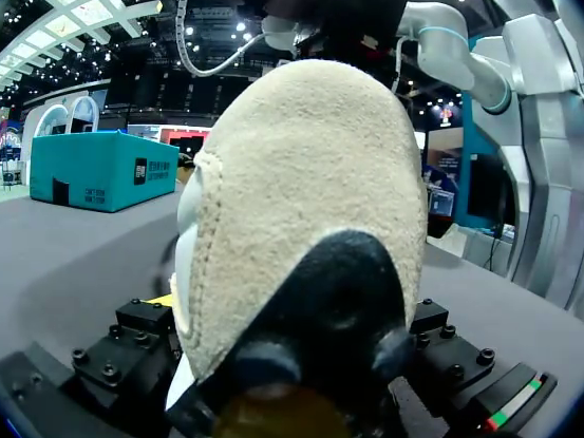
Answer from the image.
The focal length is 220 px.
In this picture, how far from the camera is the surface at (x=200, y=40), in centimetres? 385.4 cm
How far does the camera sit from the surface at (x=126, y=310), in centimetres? 6.2 cm
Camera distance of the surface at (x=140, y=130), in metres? 4.280 m
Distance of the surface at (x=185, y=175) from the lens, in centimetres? 278.9 cm
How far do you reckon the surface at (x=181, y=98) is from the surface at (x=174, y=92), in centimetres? 27.0 cm
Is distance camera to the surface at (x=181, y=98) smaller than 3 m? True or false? false
